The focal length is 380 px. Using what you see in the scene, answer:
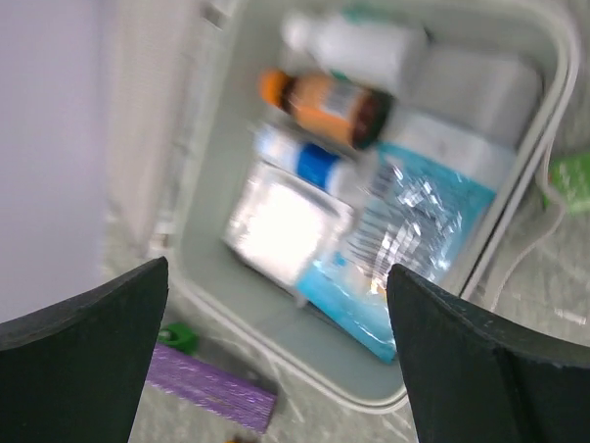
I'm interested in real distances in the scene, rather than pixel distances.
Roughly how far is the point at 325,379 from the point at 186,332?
0.740ft

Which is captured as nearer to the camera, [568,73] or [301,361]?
[568,73]

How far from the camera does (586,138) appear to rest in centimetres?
24.2

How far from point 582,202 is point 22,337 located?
0.919 ft

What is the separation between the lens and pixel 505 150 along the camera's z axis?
0.253 meters

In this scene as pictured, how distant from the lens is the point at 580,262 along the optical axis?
0.816 ft

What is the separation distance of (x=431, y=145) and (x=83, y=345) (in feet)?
0.800

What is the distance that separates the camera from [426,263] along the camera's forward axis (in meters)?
0.280

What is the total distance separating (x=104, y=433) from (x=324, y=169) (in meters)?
0.230

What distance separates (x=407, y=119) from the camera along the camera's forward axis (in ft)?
0.920

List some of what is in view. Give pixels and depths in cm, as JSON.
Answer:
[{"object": "blue foil pack", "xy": [411, 223], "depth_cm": 27.9}, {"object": "orange-brown bottle", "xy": [323, 109], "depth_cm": 27.6}, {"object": "white sachet", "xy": [285, 218], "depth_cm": 33.3}]

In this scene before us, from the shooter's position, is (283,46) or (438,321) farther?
(283,46)

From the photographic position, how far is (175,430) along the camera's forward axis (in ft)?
1.548

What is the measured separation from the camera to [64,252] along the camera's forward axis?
1.566ft

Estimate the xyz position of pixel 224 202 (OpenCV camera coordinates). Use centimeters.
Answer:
(-6.4, -1.7, 35.1)

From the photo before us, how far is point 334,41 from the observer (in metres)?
0.269

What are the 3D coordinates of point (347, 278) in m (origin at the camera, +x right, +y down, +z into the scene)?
(0.042, 0.046, 0.306)

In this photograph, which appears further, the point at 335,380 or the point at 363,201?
the point at 363,201
